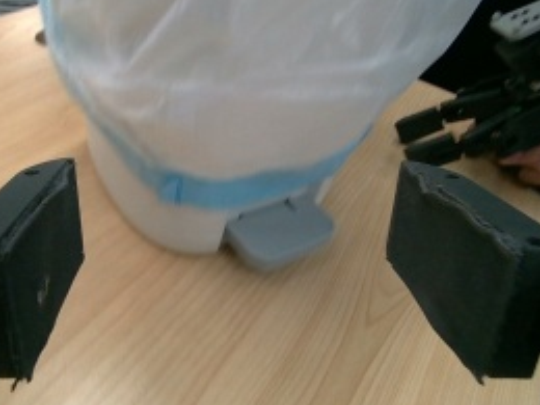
the point at x=183, y=94 depth from viewpoint: 19 centimetres
the point at x=499, y=225 depth estimate: 8 centimetres
front-most of the point at x=187, y=96, the point at x=478, y=393: The point at x=187, y=96
distance camera to the point at x=289, y=156: 24 centimetres
the point at x=337, y=362 depth (from camera): 27 centimetres
the point at x=125, y=364 observed depth: 24 centimetres
